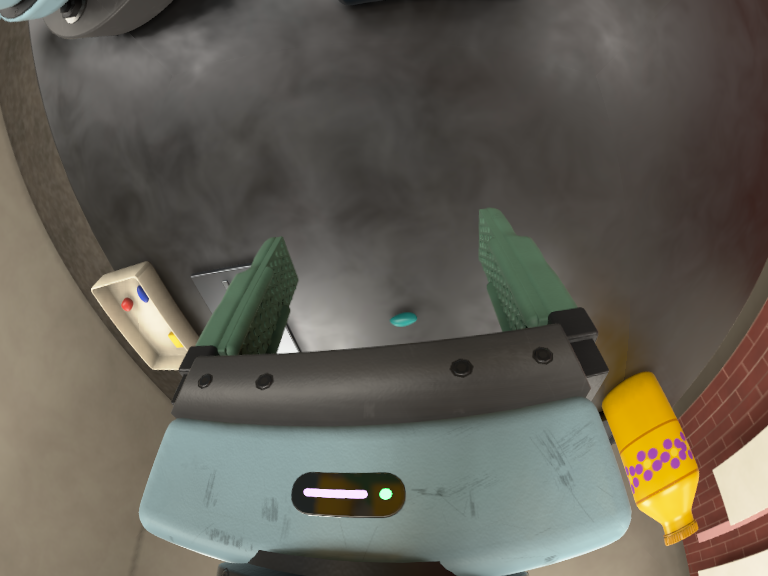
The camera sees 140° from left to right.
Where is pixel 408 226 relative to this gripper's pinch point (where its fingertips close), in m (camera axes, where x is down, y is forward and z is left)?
(-0.026, 0.085, -0.020)

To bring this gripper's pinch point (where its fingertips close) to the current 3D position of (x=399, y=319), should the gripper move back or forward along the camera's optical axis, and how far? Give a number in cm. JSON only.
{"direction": "forward", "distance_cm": 13.4}

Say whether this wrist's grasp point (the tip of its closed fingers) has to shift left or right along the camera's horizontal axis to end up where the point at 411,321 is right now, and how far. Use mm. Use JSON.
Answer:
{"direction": "right", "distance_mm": 26}

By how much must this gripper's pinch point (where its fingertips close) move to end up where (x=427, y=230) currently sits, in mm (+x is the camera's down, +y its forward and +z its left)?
(-24, 87, -35)

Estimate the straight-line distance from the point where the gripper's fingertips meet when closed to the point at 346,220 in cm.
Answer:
9.2

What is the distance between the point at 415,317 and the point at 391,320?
0.022 metres

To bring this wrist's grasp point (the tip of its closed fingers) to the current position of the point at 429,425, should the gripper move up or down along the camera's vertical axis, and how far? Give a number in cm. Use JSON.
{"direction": "down", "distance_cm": 4.5}

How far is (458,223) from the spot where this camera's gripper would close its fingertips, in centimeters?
10.5

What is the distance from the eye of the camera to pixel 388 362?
0.065 meters

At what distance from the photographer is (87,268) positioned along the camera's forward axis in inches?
47.45

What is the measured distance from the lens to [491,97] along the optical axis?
17.4cm

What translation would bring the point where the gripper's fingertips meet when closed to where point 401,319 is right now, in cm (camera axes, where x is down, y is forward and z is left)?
(5.0, 13.4, -1.7)

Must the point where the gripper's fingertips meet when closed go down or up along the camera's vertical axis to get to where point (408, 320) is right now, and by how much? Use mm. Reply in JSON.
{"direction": "down", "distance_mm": 50}

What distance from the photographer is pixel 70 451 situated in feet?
3.199

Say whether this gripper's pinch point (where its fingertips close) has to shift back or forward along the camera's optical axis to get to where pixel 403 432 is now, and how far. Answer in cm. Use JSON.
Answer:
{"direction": "back", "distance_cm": 10.1}

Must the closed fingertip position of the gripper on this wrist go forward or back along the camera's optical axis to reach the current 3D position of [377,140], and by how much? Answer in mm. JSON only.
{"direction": "forward", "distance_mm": 44}

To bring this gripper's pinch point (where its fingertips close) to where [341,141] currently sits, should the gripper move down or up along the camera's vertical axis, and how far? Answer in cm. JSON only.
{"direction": "up", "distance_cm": 7.9}

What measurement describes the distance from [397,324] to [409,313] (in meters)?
0.015

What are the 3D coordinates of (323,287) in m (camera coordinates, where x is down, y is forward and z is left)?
(0.000, 0.275, 0.054)
